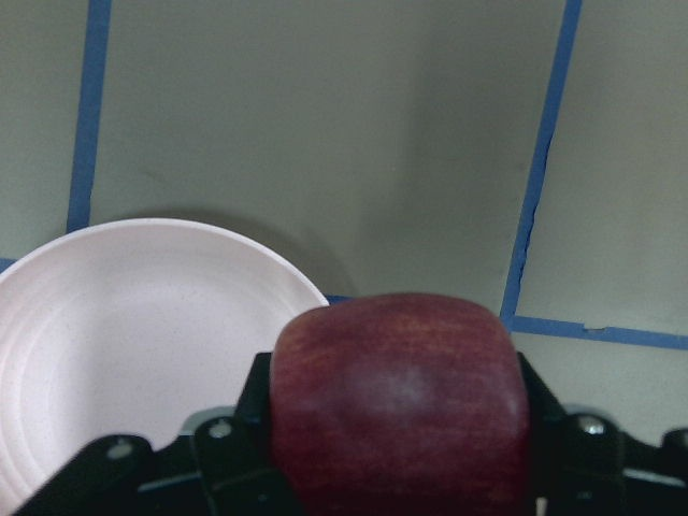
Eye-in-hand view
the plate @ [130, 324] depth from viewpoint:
25cm.
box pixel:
Not in the image.
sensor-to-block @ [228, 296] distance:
No block in this image.
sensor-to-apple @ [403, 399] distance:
12cm.
